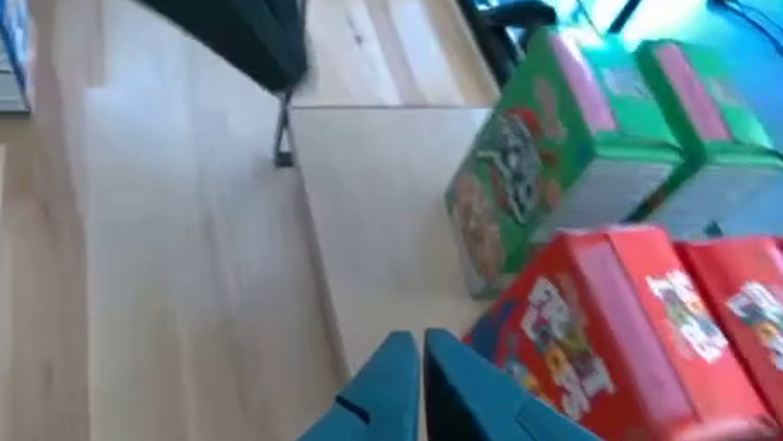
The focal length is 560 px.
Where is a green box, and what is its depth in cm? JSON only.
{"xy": [735, 161], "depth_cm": 22.5}
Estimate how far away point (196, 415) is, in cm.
27.9
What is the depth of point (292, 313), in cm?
32.2
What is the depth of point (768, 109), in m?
2.260
